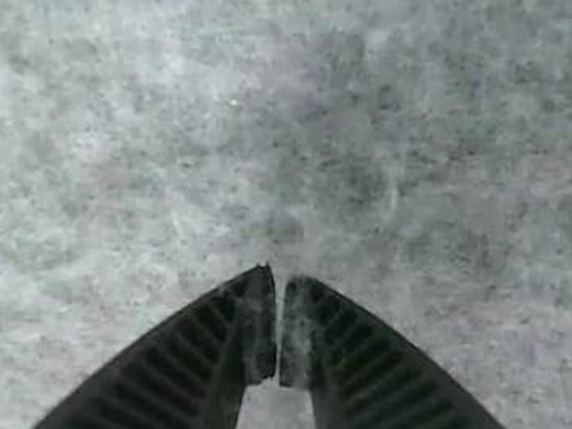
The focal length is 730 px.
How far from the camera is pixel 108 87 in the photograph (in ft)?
0.400

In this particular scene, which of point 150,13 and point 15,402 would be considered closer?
point 150,13

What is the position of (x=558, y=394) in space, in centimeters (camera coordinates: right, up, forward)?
(4.9, -3.3, 13.4)

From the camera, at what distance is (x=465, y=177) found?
0.400 ft

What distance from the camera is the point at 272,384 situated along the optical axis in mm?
135

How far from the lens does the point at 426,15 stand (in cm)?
11.5

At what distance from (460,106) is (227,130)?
3.9 centimetres

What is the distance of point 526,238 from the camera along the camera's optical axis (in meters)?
0.125

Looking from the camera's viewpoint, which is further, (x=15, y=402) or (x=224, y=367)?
(x=15, y=402)

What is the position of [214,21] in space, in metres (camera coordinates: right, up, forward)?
(-0.012, 0.032, 0.118)

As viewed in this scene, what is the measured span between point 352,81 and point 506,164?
30 millimetres

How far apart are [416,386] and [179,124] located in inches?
2.26

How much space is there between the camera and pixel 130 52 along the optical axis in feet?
0.394

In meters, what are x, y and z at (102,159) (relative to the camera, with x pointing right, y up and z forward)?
(-0.031, 0.009, 0.125)

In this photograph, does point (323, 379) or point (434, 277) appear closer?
point (323, 379)

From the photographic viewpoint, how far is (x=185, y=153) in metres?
0.124

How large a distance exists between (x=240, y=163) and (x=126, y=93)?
22mm

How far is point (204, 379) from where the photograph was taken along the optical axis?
4.05 inches

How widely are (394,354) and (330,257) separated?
0.091ft

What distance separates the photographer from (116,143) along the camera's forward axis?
124 mm

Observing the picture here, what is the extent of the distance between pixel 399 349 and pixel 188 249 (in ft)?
0.140
